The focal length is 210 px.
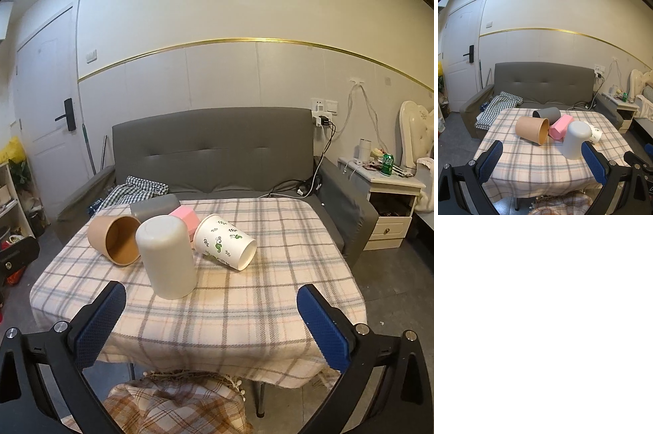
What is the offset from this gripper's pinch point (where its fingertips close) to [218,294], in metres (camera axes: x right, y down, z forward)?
(0.004, 0.066, 0.146)

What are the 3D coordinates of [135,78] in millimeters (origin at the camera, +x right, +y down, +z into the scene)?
(-491, -849, 971)

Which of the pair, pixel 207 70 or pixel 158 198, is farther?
pixel 207 70

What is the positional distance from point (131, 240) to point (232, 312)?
0.245 metres

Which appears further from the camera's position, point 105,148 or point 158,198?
point 105,148

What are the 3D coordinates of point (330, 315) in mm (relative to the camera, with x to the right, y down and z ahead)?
(49, 42, 72)

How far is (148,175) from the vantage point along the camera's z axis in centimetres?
113.3

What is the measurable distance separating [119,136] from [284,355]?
1.283 metres

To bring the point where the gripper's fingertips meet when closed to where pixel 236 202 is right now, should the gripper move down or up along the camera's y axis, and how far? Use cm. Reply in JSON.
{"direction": "up", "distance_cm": 7.7}

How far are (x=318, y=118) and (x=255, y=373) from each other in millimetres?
1153

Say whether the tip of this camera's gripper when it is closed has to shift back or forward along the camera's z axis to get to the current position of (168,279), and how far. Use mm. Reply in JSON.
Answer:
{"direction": "forward", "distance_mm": 123}

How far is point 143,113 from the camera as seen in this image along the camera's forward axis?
108.8 cm

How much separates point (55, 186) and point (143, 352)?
1.843m

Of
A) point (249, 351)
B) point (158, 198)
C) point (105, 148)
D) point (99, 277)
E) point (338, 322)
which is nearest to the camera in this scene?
point (338, 322)

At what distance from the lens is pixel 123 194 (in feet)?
3.285

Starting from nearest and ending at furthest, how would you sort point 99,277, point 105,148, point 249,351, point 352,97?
point 249,351
point 99,277
point 352,97
point 105,148

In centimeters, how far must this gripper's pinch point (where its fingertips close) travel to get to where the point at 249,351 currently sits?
14.0

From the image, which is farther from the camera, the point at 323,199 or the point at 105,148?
the point at 105,148

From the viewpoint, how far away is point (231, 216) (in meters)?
0.464

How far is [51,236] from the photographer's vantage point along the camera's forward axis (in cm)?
142.8

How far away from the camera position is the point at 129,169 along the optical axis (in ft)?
3.722

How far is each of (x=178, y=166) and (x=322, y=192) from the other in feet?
2.535

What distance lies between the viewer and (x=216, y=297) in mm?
269

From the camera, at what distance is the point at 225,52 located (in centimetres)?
87.3

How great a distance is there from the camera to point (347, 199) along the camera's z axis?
2.255ft

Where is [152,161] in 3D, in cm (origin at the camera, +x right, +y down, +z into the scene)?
(-36.3, -31.6, 110.3)

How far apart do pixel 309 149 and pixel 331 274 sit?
0.882 meters
